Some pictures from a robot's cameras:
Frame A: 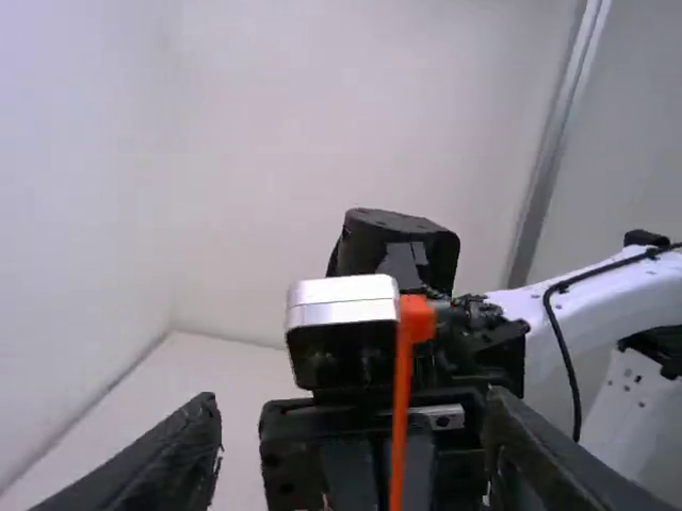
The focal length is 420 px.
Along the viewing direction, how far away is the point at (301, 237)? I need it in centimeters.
95.3 cm
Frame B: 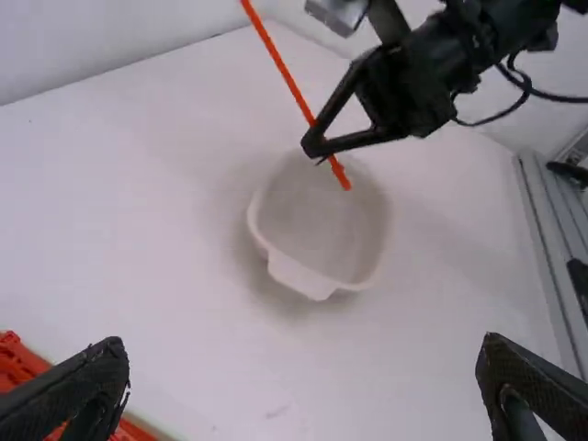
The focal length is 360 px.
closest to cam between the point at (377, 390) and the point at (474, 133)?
the point at (377, 390)
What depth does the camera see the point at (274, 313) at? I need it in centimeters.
31.3 cm
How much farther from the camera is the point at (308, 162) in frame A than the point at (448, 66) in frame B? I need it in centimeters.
64.7 cm
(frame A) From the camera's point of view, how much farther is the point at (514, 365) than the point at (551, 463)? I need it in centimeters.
21.9 cm
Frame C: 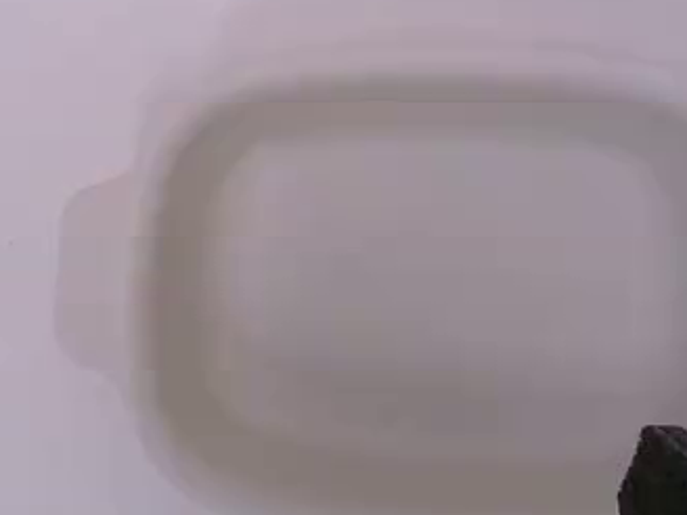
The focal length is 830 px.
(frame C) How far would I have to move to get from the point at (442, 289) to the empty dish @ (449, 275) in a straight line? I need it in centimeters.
0.5 cm
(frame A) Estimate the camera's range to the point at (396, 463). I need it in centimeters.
15.2 cm
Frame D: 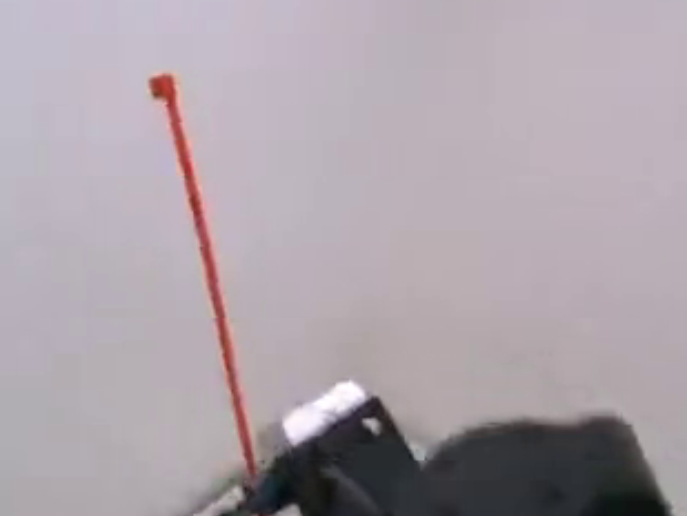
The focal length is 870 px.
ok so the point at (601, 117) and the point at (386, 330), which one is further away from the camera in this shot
the point at (386, 330)
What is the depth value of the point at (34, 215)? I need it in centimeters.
56.1 cm
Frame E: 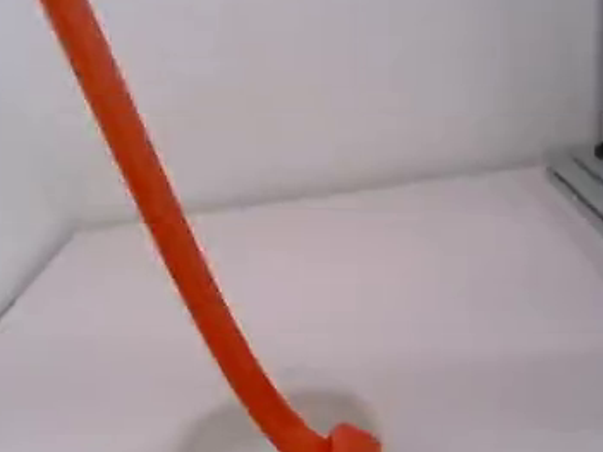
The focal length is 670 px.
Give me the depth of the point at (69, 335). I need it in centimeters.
68.0 cm
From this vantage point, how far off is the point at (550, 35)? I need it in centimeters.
87.6 cm
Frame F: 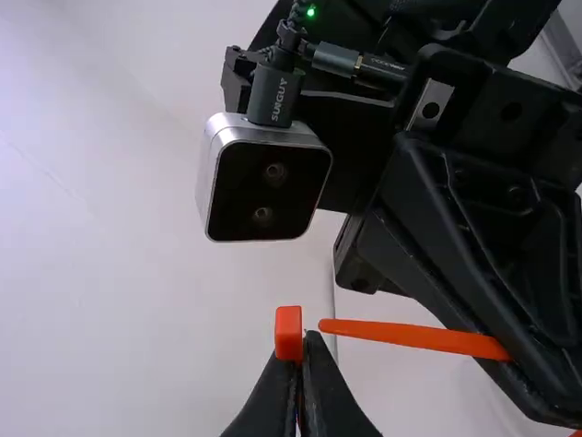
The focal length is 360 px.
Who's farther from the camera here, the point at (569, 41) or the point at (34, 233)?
the point at (569, 41)
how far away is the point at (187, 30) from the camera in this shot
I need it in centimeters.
84.4 cm
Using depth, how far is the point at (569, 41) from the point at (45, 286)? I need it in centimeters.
107.2 cm
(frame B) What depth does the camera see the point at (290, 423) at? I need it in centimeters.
25.6 cm
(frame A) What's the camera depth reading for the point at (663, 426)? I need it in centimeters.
39.2 cm
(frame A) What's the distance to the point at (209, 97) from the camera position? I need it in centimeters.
87.1 cm
